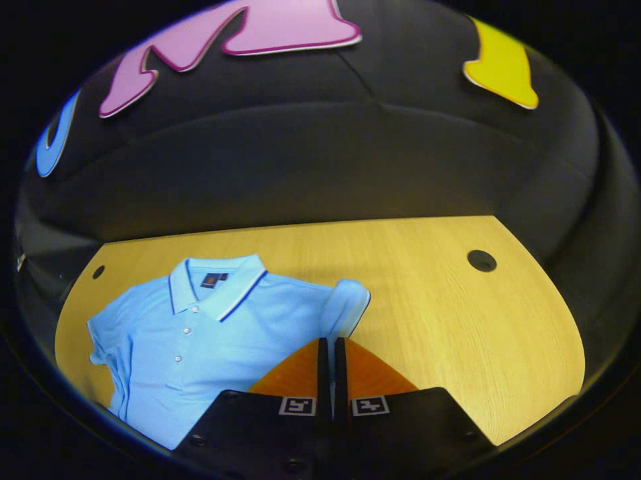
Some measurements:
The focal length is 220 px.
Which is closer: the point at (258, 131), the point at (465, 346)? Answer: point at (465, 346)
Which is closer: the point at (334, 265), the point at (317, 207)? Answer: point at (334, 265)
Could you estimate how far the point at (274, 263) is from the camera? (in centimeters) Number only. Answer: 32.5
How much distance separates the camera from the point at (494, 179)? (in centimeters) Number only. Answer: 30.6
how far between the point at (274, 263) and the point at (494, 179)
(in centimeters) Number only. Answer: 45.2
